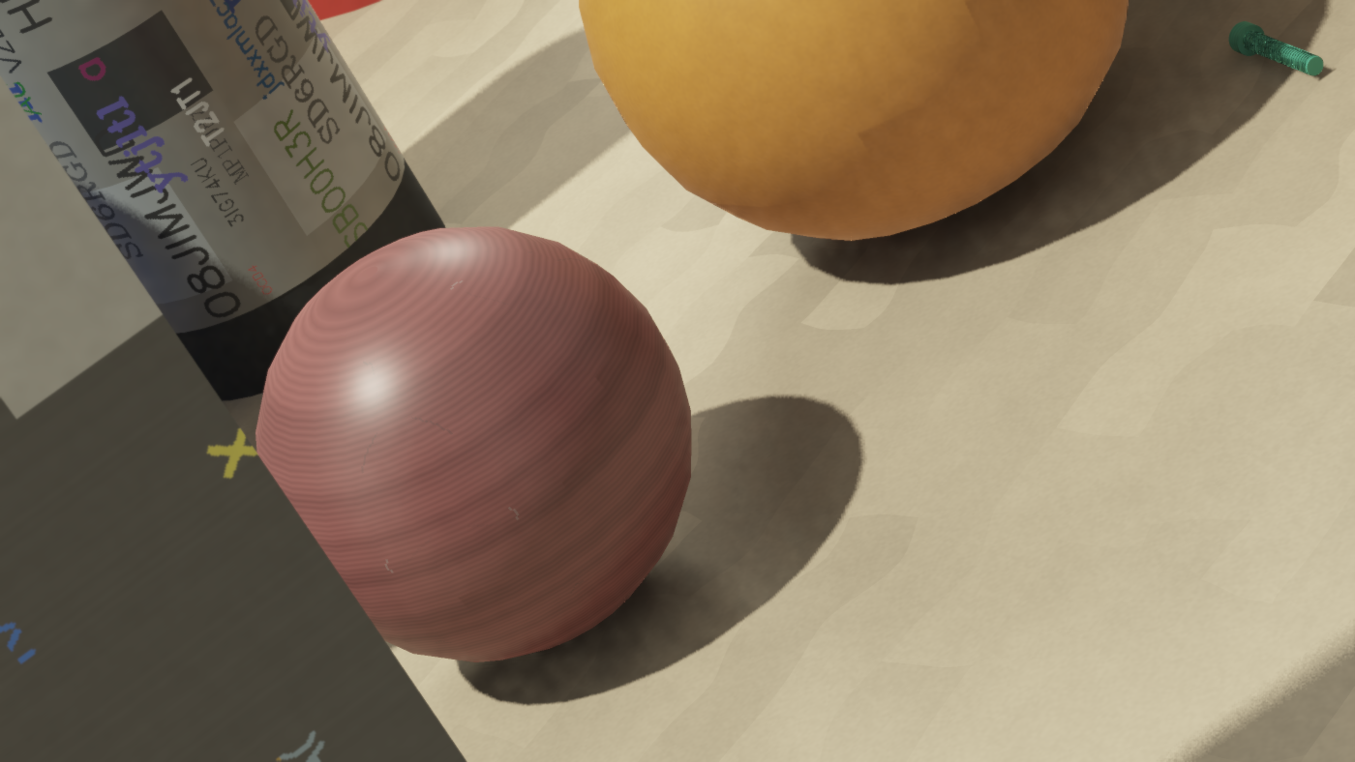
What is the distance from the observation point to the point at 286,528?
8.63 inches

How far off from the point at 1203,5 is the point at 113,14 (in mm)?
169

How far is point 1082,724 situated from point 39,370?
0.539ft

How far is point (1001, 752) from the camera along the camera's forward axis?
13.51 inches

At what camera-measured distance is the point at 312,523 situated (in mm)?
379

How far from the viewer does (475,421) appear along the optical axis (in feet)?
1.214

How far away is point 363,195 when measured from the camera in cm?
50.6

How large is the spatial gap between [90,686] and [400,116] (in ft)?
1.224

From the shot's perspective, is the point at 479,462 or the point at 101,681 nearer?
the point at 101,681

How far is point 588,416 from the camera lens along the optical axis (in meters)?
0.375

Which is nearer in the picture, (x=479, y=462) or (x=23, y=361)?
(x=23, y=361)

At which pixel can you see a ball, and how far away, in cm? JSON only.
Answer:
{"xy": [480, 440], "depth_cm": 37.0}

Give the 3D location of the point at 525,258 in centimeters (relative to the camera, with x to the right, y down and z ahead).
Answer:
(-1.9, -1.5, 38.4)

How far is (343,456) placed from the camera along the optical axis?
37.4 centimetres

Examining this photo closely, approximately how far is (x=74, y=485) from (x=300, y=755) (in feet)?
0.092

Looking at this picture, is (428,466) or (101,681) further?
(428,466)

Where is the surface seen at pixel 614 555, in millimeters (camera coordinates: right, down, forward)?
(-8, 22, 381)

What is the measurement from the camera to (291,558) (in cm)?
22.0
